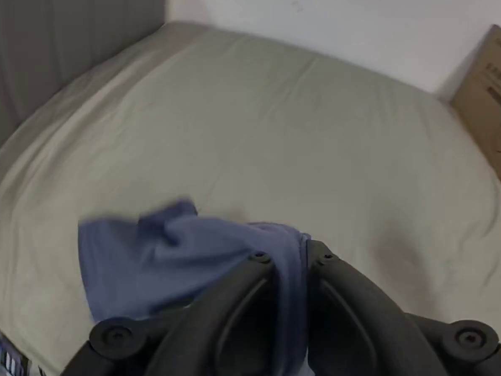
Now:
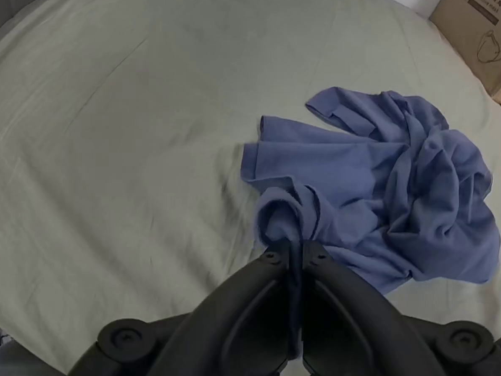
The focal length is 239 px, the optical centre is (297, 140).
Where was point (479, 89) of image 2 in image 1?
[493, 182]
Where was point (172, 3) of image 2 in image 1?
[237, 121]
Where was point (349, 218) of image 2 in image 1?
hidden
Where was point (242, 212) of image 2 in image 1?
hidden
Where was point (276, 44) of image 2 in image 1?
[332, 177]
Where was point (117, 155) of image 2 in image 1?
hidden
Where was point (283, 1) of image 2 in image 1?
[331, 117]
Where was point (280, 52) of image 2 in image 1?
[336, 187]
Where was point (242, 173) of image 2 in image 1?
hidden
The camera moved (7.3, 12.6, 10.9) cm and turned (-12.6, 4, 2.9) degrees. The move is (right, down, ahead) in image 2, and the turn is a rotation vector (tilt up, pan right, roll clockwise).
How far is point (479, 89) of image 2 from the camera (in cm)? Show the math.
Match in image 1: (493, 182)
Lens distortion: too large to triangulate
Depth by eye ≈ 60.8 cm
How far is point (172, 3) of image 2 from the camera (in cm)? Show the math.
Match in image 1: (237, 121)
Lens distortion: too large to triangulate
Depth by eye ≈ 38.1 cm
